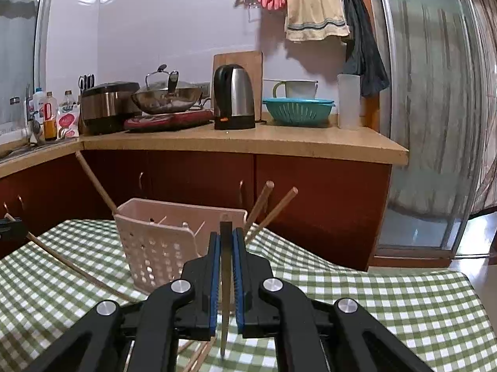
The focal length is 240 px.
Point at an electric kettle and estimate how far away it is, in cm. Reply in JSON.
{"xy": [234, 96], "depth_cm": 77.3}
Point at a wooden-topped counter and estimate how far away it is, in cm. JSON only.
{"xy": [262, 140], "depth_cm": 60.6}
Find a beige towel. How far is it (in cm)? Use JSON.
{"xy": [313, 8], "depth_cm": 81.9}
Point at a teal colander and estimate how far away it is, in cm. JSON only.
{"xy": [297, 110], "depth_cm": 82.5}
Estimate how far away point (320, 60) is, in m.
0.970
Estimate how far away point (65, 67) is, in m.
1.201
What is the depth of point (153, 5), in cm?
116.1
